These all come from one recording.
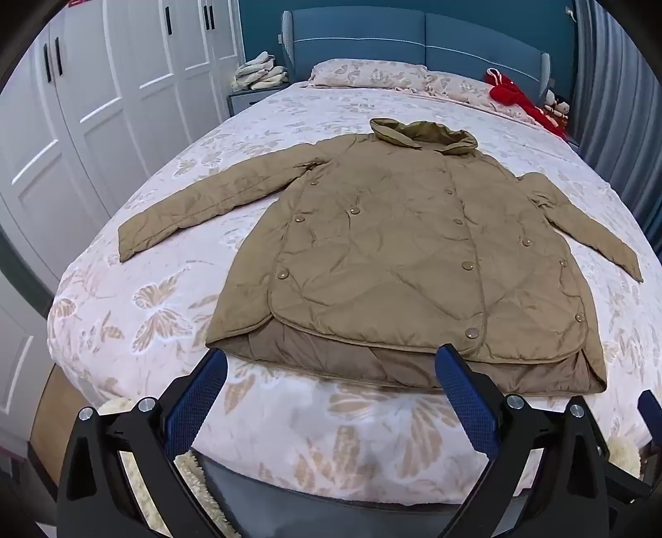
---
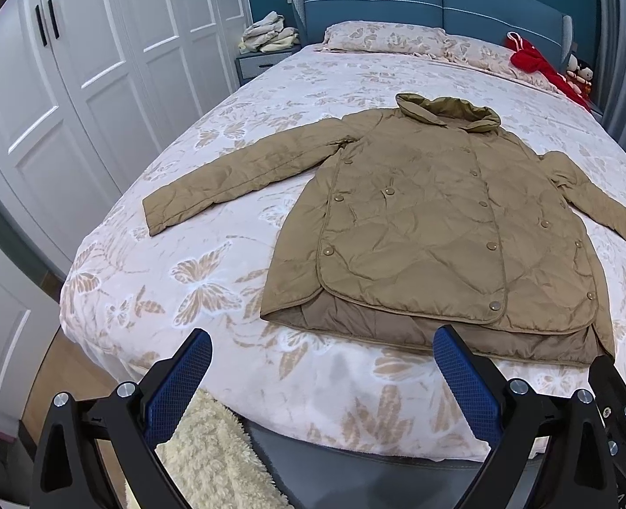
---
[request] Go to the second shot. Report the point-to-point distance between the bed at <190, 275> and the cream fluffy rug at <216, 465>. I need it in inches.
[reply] 9.7
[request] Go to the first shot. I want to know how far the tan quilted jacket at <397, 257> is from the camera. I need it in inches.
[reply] 10.5
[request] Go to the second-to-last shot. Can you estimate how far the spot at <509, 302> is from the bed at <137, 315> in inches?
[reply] 17.5
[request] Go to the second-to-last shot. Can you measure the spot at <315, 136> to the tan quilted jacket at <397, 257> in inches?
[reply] 19.8
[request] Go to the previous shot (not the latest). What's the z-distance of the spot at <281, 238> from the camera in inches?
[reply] 12.3
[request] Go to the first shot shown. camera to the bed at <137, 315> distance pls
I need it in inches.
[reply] 10.4
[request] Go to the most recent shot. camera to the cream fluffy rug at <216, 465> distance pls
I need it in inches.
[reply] 7.8
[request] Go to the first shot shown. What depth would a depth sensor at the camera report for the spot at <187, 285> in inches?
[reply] 11.7
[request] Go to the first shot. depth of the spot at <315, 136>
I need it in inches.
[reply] 23.9
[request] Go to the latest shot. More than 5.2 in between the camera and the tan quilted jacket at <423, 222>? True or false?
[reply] True.
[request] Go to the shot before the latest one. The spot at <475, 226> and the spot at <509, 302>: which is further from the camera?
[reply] spot at <475, 226>
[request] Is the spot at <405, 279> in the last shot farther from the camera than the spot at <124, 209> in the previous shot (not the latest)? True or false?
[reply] False.
